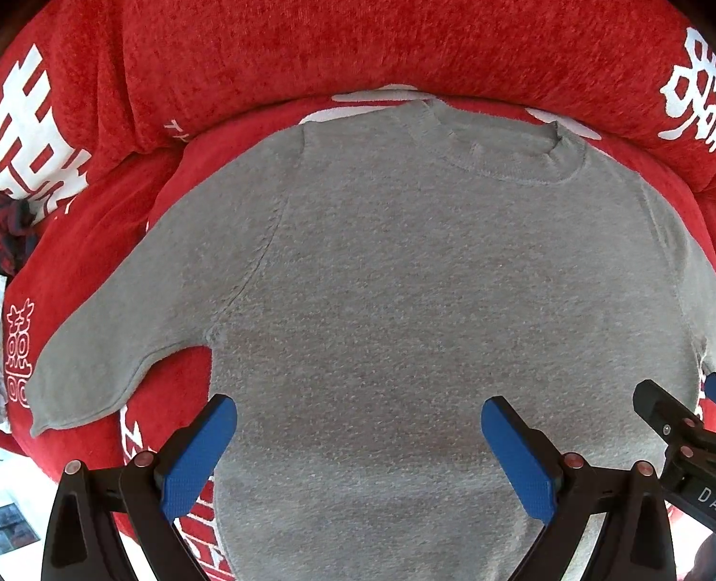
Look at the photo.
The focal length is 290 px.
The surface at (253, 342) sits 6 in from the camera.
The image puts the surface at (365, 428) at a depth of 6 in.
Looking at the surface at (564, 102) and the surface at (219, 524), the camera sits closer to the surface at (219, 524).
Along the camera's viewing axis, the surface at (452, 487) is 5 in out.
The distance between the lens and the surface at (285, 68) is 7 in.
The surface at (316, 124) has a depth from the camera of 8 in.
The distance of the surface at (253, 342) from the surface at (452, 487) is about 6 in.
The vector from the surface at (365, 428) to the surface at (316, 124) has a length of 9 in.
